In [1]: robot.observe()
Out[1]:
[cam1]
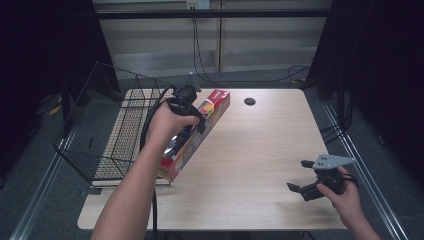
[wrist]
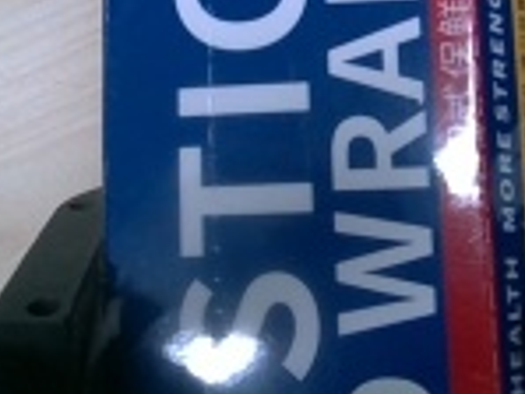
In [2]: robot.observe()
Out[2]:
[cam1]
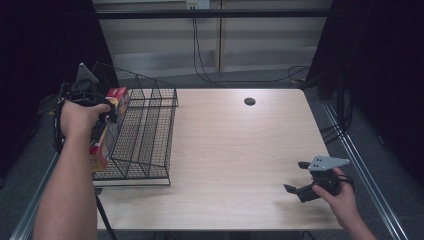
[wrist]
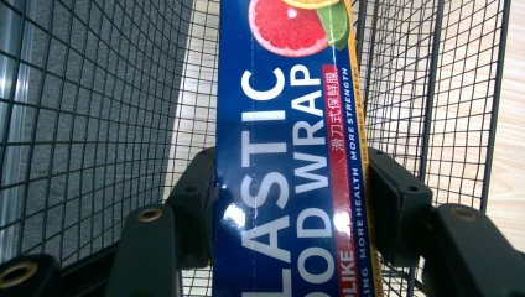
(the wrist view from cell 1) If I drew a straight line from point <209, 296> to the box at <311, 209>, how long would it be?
14 mm
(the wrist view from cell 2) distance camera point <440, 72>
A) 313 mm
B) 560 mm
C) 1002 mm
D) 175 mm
A
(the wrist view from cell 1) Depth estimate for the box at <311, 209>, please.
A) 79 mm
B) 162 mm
A
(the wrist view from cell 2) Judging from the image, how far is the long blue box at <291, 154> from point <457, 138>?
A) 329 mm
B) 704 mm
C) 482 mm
A
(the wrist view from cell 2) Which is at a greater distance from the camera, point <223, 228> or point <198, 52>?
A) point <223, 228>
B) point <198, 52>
B
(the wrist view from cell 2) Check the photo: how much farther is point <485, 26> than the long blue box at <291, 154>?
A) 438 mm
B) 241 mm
B
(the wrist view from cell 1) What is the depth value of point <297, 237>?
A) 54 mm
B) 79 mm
B
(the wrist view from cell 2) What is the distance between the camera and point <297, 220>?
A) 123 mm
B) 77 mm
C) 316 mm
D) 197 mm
B
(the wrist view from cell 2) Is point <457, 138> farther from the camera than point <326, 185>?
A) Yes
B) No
A
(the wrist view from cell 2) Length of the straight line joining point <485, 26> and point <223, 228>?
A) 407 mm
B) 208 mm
A
